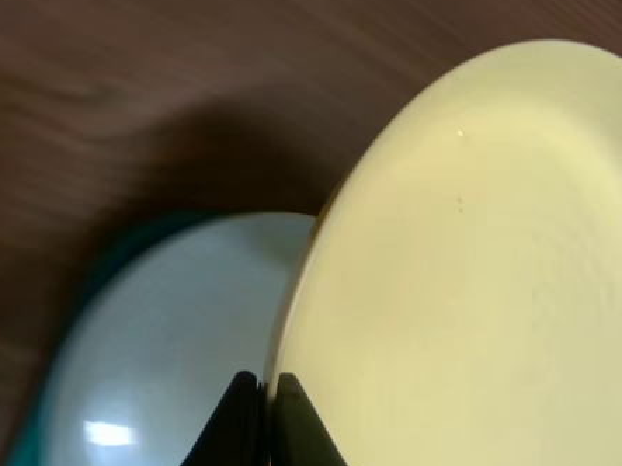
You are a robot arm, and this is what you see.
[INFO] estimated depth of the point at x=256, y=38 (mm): 236
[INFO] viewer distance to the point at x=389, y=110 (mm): 279
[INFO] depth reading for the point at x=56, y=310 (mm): 195
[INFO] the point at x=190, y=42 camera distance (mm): 220
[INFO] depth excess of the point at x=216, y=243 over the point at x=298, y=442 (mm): 151
